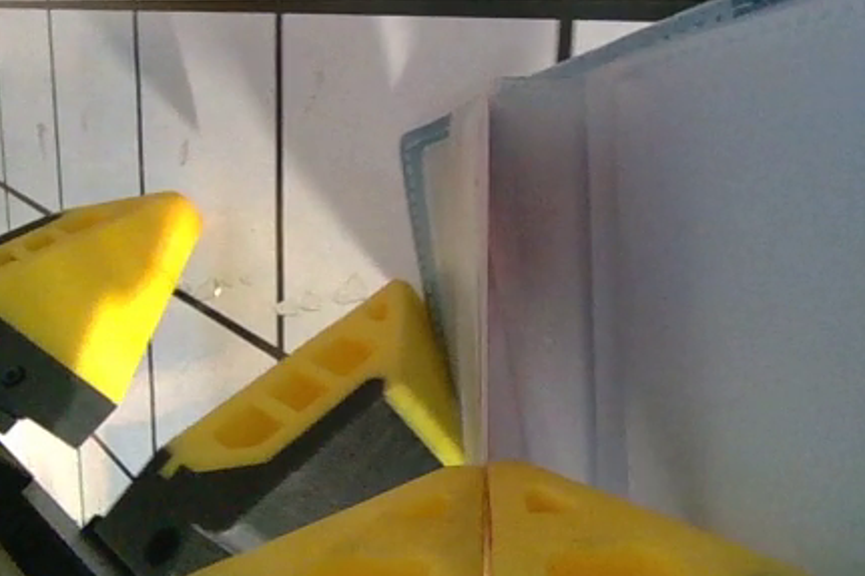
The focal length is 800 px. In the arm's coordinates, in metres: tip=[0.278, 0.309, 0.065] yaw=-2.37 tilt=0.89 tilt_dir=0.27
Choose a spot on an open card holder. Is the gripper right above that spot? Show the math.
Open card holder: at (829, 245)
Going straight down, the gripper lands at: (686, 417)
Gap right in the picture ~ 0.022 m
Gap up in the picture ~ 0.029 m
Picture right, in the arm's axes = (cos(yaw), sin(yaw)) = (cos(-2.37), sin(-2.37)) = (-0.717, -0.697)
Picture up, in the arm's axes = (-sin(yaw), cos(yaw)) = (0.697, -0.717)
Move = gap right * picture right + gap up * picture up = 0.022 * (-0.717, -0.697) + 0.029 * (0.697, -0.717) = (0.004, -0.036) m
New position = tip + move = (0.278, 0.309) + (0.004, -0.036) = (0.282, 0.273) m
Distance to move = sqrt(0.004**2 + (-0.036)**2) = 0.036 m
Lined up (within 0.02 m)? 0.036 >= 0.02, so no
